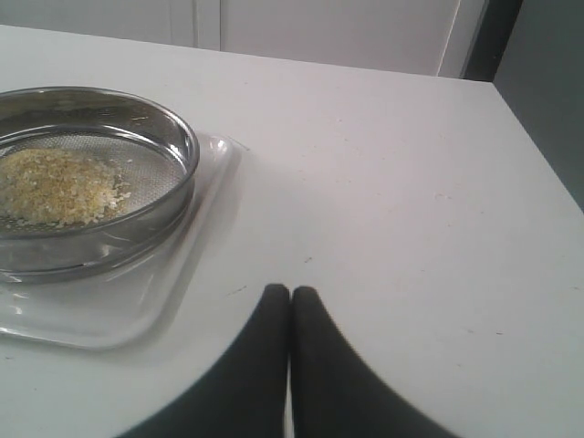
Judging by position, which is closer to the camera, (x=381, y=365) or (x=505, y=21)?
(x=381, y=365)

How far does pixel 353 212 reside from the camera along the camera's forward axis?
40.3cm

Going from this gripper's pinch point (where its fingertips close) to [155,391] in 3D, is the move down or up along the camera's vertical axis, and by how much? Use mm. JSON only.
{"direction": "down", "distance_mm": 76}

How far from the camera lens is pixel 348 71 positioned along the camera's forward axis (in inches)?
26.57

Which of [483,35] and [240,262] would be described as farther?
[483,35]

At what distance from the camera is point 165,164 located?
1.381 feet

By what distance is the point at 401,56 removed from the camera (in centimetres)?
82.0

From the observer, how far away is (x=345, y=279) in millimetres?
337

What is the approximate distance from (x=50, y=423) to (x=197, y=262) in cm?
13.5

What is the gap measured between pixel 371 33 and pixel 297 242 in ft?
1.844

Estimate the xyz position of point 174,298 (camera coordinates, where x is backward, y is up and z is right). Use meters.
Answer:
(-0.311, -0.068, -0.080)

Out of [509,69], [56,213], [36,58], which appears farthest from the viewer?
[509,69]

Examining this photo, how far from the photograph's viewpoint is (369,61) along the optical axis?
32.66 inches

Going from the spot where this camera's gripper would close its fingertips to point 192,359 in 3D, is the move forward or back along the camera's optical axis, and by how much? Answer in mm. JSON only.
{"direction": "forward", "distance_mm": 154}

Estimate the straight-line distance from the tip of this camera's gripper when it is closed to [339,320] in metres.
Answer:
0.197

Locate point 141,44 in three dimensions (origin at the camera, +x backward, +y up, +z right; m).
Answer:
(-0.693, 0.239, -0.228)

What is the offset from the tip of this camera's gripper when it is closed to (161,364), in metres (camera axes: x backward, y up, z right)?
(-0.151, -0.066, -0.077)

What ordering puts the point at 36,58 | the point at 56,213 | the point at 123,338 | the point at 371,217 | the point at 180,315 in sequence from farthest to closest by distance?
the point at 36,58 > the point at 371,217 > the point at 56,213 > the point at 180,315 > the point at 123,338

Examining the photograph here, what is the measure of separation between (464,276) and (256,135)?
0.264 meters

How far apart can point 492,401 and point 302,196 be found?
22.0cm

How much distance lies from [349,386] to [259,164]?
0.388 meters

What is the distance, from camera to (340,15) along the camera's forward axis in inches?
30.98

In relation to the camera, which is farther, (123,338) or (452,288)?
(452,288)

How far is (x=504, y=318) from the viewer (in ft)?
1.051

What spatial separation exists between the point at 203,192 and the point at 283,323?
31.5 centimetres

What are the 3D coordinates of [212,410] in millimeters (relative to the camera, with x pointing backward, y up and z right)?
(-64, -30, -11)

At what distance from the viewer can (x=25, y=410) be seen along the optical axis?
9.56 inches
